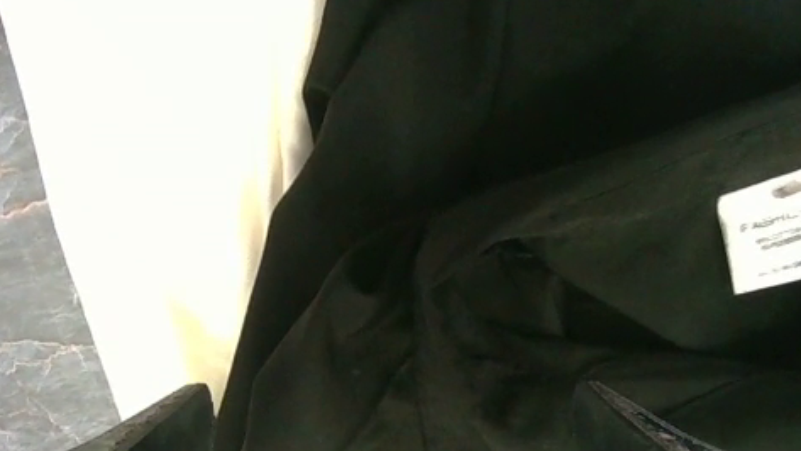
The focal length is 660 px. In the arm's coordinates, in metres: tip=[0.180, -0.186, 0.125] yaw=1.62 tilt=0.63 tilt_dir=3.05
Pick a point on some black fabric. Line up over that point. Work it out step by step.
Black fabric: pixel (542, 85)
Where the gripper would land: (374, 339)
Gap right in the image ≈ 0.049 m
Gap up in the image ≈ 0.071 m
Image right, in the arm's axes = (cos(yaw), sin(yaw)) = (cos(1.62), sin(1.62)) = (-0.049, 0.999)
Image up, in the arm's axes = (-sin(yaw), cos(yaw)) = (-0.999, -0.049)
Move = gap right × image right + gap up × image up = 0.049 × (-0.049, 0.999) + 0.071 × (-0.999, -0.049) = (-0.073, 0.045) m
Goal = tip + move = (0.180, -0.186) + (-0.073, 0.045) = (0.107, -0.141) m
Length of the move = √((-0.073)² + 0.045²) = 0.086 m
Lined up to begin with (within 0.02 m)? 0.086 ≥ 0.02, so no
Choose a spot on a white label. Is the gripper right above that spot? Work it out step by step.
White label: pixel (774, 221)
Where the gripper would land: (374, 339)
Gap right in the image ≈ 0.114 m
Gap up in the image ≈ 0.033 m
Image right, in the arm's axes = (cos(yaw), sin(yaw)) = (cos(1.62), sin(1.62)) = (-0.049, 0.999)
Image up, in the arm's axes = (-sin(yaw), cos(yaw)) = (-0.999, -0.049)
Move = gap right × image right + gap up × image up = 0.114 × (-0.049, 0.999) + 0.033 × (-0.999, -0.049) = (-0.039, 0.112) m
Goal = tip + move = (0.180, -0.186) + (-0.039, 0.112) = (0.141, -0.074) m
Length of the move = √((-0.039)² + 0.112²) = 0.119 m
Lined up (within 0.02 m)? 0.119 ≥ 0.02, so no
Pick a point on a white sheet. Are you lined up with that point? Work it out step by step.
White sheet: pixel (161, 24)
Where the gripper would land: (374, 339)
Gap right in the image ≈ -0.063 m
Gap up in the image ≈ 0.092 m
Image right, in the arm's axes = (cos(yaw), sin(yaw)) = (cos(1.62), sin(1.62)) = (-0.049, 0.999)
Image up, in the arm's axes = (-sin(yaw), cos(yaw)) = (-0.999, -0.049)
Move = gap right × image right + gap up × image up = -0.063 × (-0.049, 0.999) + 0.092 × (-0.999, -0.049) = (-0.089, -0.067) m
Goal = tip + move = (0.180, -0.186) + (-0.089, -0.067) = (0.091, -0.253) m
Length of the move = √((-0.089)² + (-0.067)²) = 0.111 m
Lined up (within 0.02 m)? 0.111 ≥ 0.02, so no
